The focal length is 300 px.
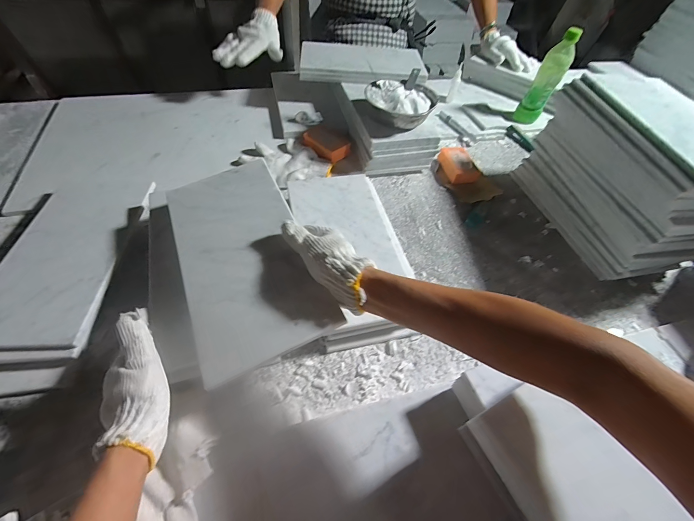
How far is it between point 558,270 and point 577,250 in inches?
3.12

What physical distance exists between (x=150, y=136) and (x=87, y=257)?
35.8cm

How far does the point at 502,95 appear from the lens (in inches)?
37.41

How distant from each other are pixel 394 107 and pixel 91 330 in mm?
621

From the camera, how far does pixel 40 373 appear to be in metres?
0.380

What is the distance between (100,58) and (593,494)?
7.074ft

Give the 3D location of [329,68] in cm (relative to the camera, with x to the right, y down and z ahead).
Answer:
(-4.1, -45.2, 71.9)

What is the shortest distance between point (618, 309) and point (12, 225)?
40.83 inches

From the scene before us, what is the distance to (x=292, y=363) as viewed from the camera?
0.418 meters

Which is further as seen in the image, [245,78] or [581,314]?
[245,78]

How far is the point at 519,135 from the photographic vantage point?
81.2cm

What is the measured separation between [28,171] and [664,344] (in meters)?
1.147

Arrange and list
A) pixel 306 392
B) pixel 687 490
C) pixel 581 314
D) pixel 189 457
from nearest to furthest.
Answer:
pixel 687 490 < pixel 189 457 < pixel 306 392 < pixel 581 314

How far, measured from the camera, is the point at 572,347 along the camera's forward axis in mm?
220

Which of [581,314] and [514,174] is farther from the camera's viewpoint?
[514,174]

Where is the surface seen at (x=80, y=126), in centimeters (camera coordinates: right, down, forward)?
(-59.8, -30.1, 68.5)

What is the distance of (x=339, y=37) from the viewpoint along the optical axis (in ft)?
3.335

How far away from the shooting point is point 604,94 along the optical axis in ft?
1.723

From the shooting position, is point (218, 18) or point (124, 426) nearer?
point (124, 426)

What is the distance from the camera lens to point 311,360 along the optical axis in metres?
0.422

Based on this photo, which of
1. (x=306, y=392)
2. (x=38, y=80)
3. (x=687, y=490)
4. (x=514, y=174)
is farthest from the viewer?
(x=38, y=80)

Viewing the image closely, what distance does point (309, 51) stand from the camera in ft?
2.492

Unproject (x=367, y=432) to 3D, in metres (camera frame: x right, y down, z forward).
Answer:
(0.024, 0.204, 0.363)
